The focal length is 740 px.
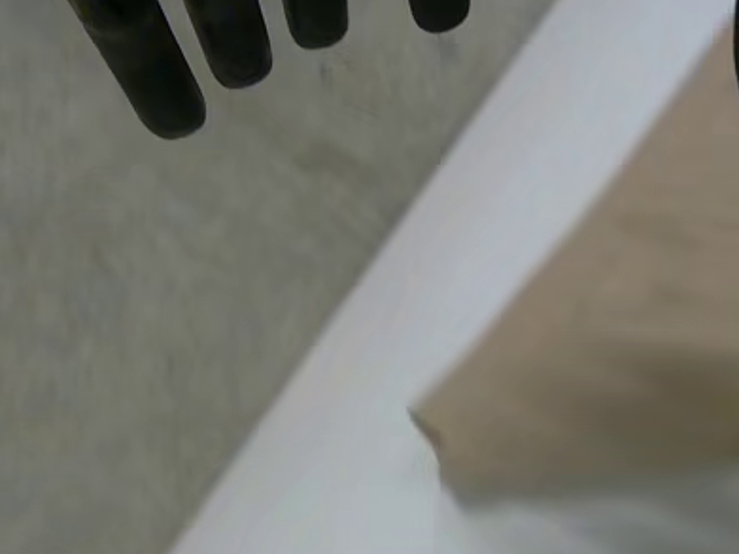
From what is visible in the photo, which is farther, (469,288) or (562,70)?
(562,70)

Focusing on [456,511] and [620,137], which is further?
[620,137]

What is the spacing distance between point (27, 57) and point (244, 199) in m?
0.210

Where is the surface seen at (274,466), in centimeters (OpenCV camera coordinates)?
(-7.5, 15.3, 61.5)

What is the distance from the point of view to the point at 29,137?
2.096ft

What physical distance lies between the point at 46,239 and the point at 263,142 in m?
0.204

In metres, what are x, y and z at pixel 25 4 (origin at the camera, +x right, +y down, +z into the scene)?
(-0.282, -0.225, 0.633)

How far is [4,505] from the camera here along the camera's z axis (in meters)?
0.646

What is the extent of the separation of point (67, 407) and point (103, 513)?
99 mm

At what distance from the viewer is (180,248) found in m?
0.686

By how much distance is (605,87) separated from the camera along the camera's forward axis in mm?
568

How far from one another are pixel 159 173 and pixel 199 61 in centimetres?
10.7

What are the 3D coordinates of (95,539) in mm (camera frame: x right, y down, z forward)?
(-236, 228, 672)

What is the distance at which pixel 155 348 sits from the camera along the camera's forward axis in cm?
68.2

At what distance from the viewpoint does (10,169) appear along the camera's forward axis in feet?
2.084

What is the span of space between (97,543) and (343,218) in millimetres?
363

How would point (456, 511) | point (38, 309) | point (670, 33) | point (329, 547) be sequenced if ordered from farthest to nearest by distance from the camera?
point (38, 309) > point (670, 33) > point (329, 547) > point (456, 511)

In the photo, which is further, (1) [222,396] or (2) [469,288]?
(1) [222,396]

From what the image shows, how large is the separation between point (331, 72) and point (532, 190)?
27.1 cm

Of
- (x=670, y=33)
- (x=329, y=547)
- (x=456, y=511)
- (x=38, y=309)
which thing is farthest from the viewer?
(x=38, y=309)

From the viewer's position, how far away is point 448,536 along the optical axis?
0.367 metres

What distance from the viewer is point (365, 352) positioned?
612 millimetres

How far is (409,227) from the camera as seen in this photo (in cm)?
72.8
